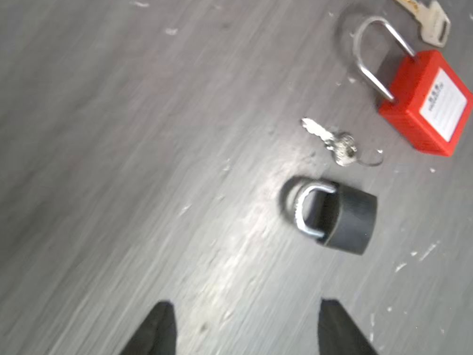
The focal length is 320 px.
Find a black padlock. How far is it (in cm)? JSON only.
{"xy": [345, 218], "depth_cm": 16.4}
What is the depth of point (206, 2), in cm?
13.8
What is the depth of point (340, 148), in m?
0.174
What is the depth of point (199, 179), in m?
0.143
